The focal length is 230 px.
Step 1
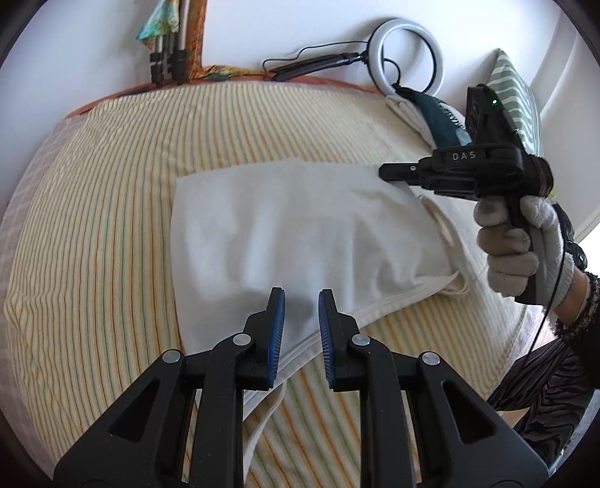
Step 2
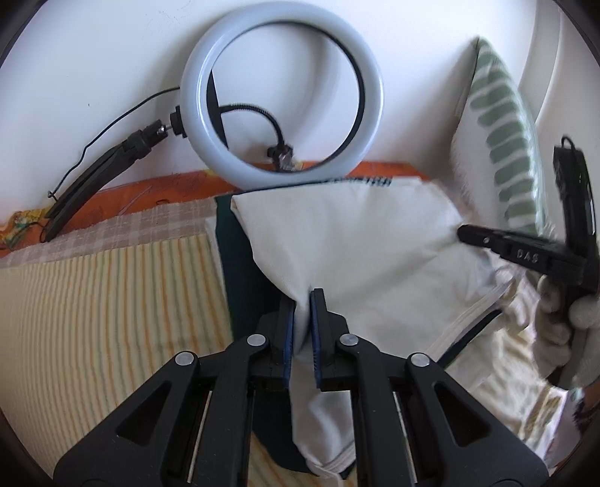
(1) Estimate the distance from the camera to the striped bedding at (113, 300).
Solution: 0.139 m
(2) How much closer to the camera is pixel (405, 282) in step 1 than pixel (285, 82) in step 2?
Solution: 0.095 m
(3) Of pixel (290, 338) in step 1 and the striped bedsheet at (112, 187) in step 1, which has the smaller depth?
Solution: pixel (290, 338) in step 1
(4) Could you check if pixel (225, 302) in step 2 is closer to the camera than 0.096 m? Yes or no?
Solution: no
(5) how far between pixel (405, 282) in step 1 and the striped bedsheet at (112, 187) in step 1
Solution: 0.277 m
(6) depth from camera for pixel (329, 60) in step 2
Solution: 0.243 m
